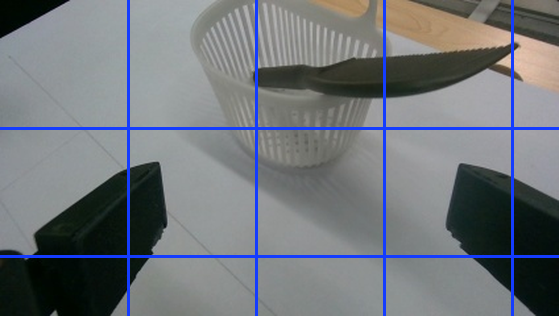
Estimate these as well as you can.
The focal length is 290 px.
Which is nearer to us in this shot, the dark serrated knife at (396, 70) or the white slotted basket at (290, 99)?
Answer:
dark serrated knife
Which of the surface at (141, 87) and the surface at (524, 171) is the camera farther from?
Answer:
surface at (141, 87)
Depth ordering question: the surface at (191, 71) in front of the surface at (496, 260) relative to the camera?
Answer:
no
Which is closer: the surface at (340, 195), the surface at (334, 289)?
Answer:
surface at (334, 289)
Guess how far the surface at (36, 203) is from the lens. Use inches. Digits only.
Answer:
10.0
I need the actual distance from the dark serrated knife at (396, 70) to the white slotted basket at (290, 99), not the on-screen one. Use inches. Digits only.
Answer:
2.3
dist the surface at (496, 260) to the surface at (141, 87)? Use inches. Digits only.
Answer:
13.4
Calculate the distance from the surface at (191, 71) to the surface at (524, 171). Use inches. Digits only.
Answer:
12.9
